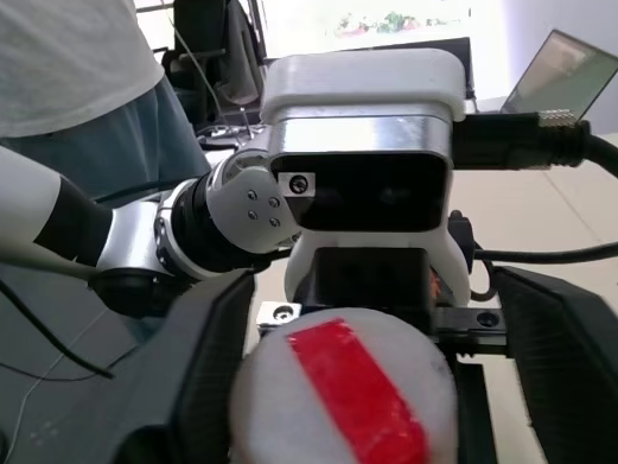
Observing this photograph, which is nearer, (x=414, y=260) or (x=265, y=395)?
(x=265, y=395)

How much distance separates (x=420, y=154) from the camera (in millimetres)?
98

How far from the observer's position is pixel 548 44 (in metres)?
0.913

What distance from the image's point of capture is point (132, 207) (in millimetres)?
312

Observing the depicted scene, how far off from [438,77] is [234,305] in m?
0.064

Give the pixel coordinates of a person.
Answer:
[50, 49]

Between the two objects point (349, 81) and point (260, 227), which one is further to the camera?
point (260, 227)

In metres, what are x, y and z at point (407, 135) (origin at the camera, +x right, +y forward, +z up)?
(0.020, 0.097, 0.020)

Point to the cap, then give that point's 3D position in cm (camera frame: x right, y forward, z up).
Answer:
[345, 411], at (0.6, 7.4, -2.8)

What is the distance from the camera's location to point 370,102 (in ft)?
0.333

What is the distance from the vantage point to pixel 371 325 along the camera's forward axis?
0.087 m

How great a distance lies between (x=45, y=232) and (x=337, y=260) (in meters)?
0.210

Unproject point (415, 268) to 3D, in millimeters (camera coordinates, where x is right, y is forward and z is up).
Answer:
(31, 135, -11)

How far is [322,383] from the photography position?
77 mm

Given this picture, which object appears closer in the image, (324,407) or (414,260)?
(324,407)

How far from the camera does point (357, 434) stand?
7.1 centimetres

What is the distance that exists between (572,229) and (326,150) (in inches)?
18.46

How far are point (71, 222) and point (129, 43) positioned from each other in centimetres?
79.6

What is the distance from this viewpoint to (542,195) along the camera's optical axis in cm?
54.4
